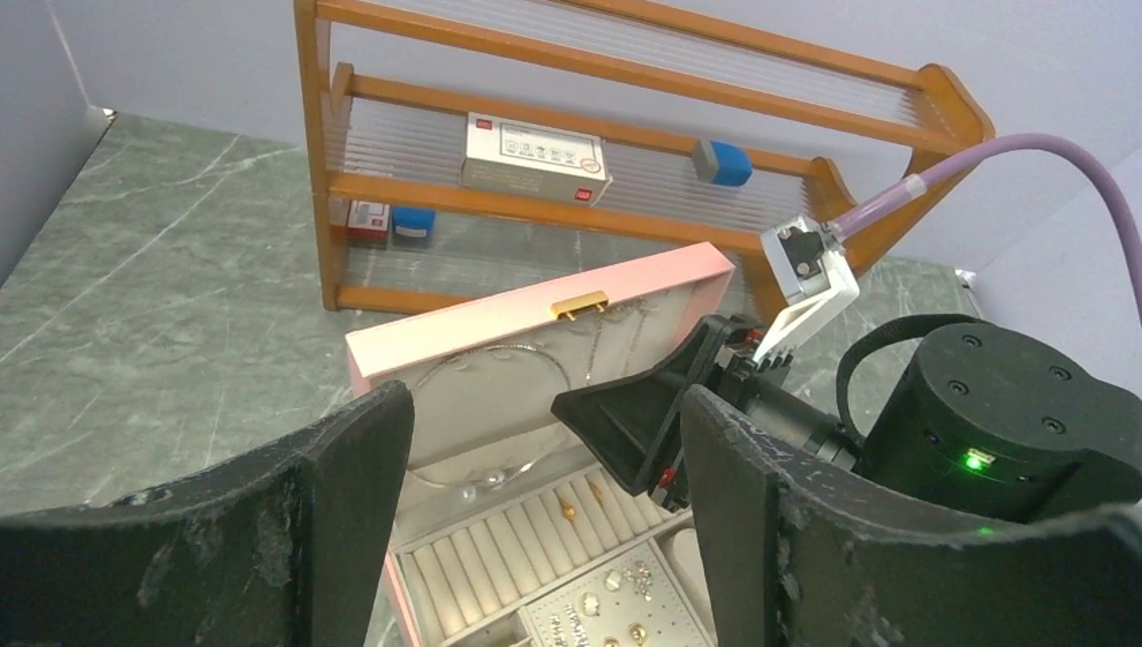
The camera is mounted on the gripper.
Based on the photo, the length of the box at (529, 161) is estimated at 4.5 inches.
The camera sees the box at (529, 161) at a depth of 17.8 inches.
